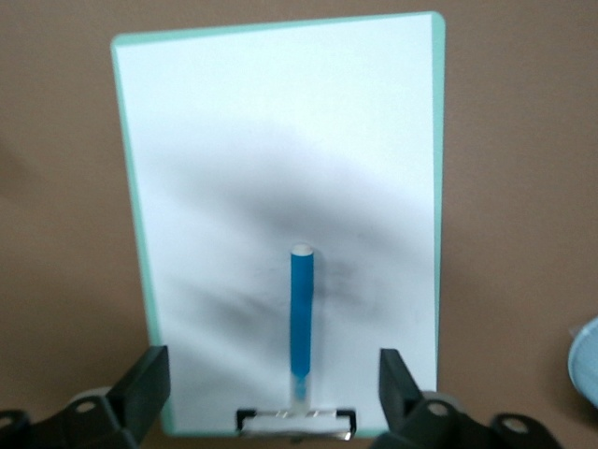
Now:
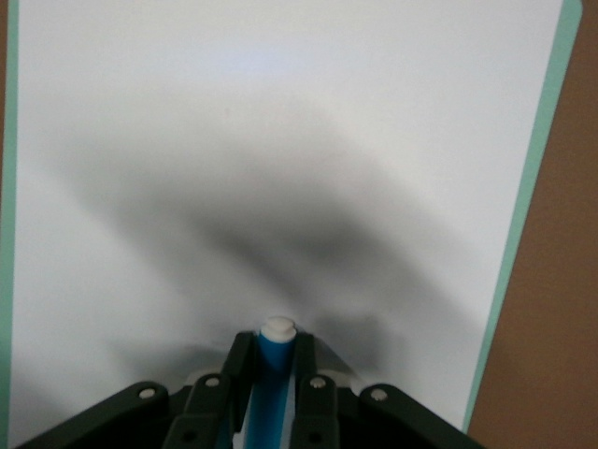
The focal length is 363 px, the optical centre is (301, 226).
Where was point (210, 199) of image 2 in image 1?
[251, 184]
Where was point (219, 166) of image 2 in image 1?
[251, 164]
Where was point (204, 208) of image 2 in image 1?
[248, 190]
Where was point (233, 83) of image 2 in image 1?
[249, 114]
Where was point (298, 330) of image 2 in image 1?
[319, 252]
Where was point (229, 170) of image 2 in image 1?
[258, 165]
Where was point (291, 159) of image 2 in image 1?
[293, 150]
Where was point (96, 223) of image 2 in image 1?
[188, 213]
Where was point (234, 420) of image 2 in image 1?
on the gripper
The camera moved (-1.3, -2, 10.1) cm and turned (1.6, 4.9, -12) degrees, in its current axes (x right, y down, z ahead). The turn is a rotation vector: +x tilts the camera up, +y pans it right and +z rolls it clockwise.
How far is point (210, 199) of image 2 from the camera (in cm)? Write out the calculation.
In image 1: (251, 184)
Lens distortion: small
With the camera's turn undone = (251, 184) rotated by (-1.6, -4.9, 12) degrees = (228, 181)
Disparity in x = 228 - 210 = 18 px
Pixels from centre = 228 - 301 = -73 px
Depth = (focal length × move right - pixels from centre × move ahead) / disparity = (363 × (-1.3) - (-73) × 10.1) / 18 = (-471.9 - (-737.3)) / 18 = 265.4 / 18 = 14.7 cm
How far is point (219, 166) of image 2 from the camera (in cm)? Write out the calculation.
In image 1: (251, 164)
Lens distortion: small
With the camera's turn undone = (251, 164) rotated by (-1.6, -4.9, 12) degrees = (233, 161)
Disparity in x = 233 - 219 = 14 px
Pixels from centre = 233 - 301 = -68 px
Depth = (focal length × move right - pixels from centre × move ahead) / disparity = (363 × (-1.3) - (-68) × 10.1) / 14 = (-471.9 - (-686.8)) / 14 = 214.9 / 14 = 15.3 cm
